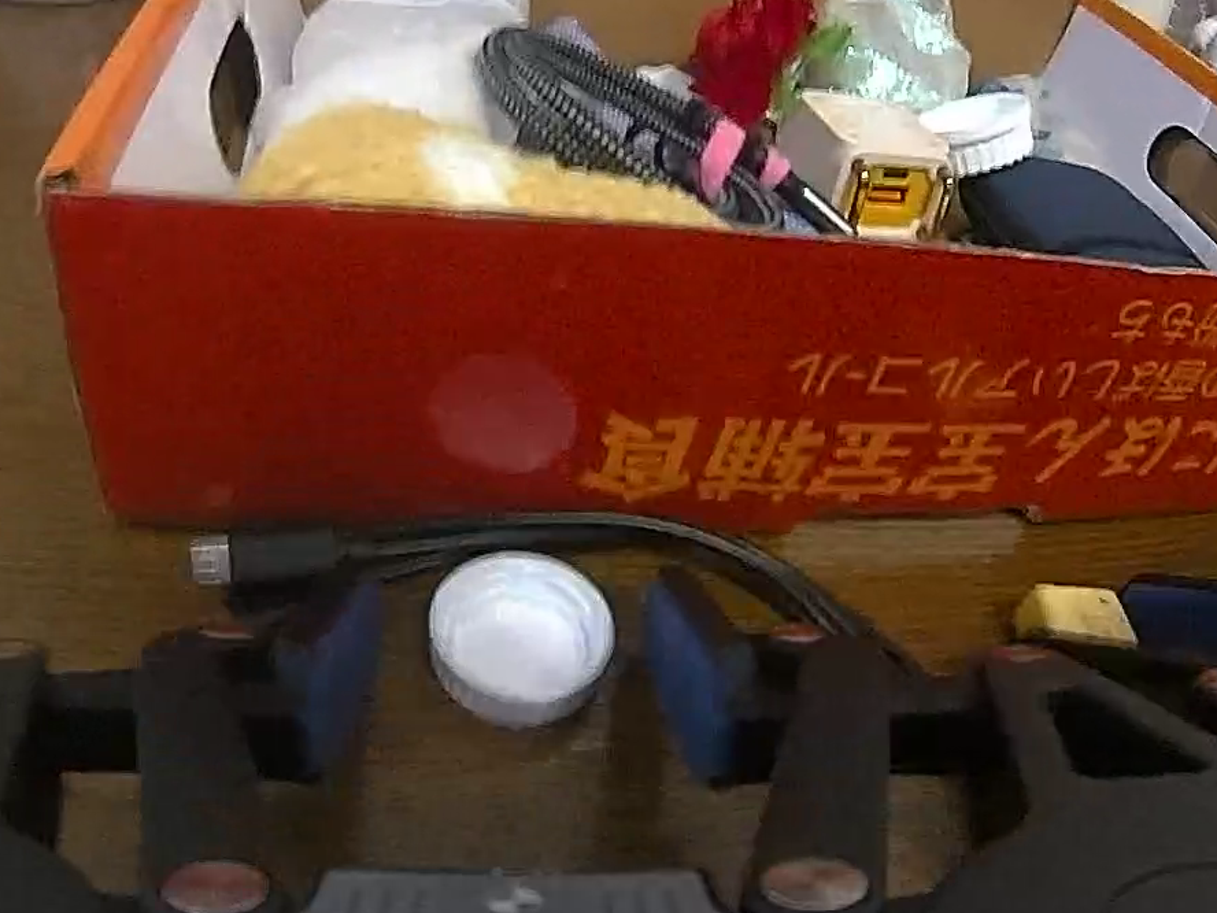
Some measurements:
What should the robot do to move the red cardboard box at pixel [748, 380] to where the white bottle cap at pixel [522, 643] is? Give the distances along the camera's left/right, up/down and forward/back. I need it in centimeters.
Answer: left by 3.7 centimeters, down by 4.1 centimeters, back by 0.7 centimeters
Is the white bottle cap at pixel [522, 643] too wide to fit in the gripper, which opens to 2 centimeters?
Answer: yes
